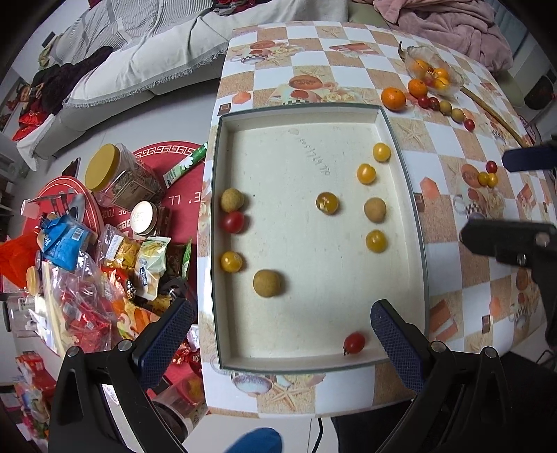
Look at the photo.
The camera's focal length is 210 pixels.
Distance of the tray seen at (407, 195) from the lens?
Answer: Depth: 20.1 centimetres.
How far is the red tomato seen at (354, 343) from the tray seen at (407, 195)?
Answer: approx 16.4 centimetres
Is the spot at pixel (120, 159) in front of the red tomato seen at (354, 343), as seen from the camera? (yes/no)
Answer: no
